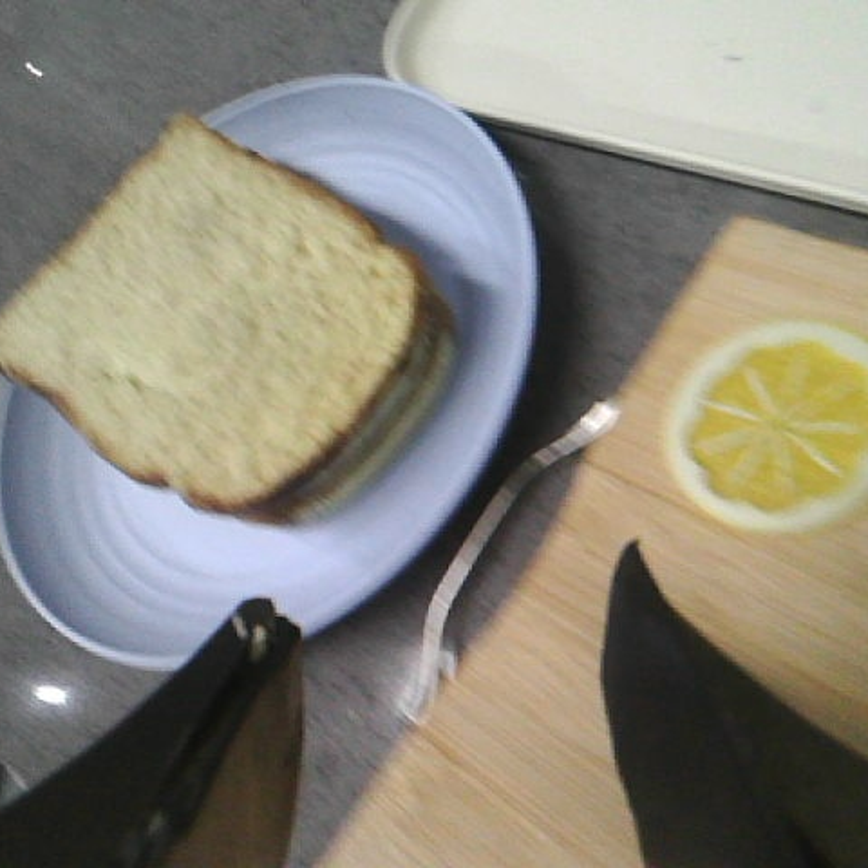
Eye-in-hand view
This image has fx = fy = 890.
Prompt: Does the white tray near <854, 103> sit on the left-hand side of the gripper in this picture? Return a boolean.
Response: false

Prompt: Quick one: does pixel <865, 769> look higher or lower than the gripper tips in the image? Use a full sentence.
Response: In the image, pixel <865, 769> appears lower than the gripper tips.

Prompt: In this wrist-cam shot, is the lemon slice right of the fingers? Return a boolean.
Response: true

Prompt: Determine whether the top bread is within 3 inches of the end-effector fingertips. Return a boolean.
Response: false

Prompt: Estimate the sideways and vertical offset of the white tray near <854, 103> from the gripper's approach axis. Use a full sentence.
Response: To line the gripper up with the white tray near <854, 103> in its own frame, it should move 4.8 inches to the right and 2.5 inches up.

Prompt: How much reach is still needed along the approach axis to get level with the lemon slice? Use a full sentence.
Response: In the gripper's forward direction, the gap from the tips to the lemon slice measures 4.5 inches.

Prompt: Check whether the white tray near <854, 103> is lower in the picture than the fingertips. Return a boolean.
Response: False.

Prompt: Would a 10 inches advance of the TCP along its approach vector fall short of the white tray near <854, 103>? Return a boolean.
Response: false

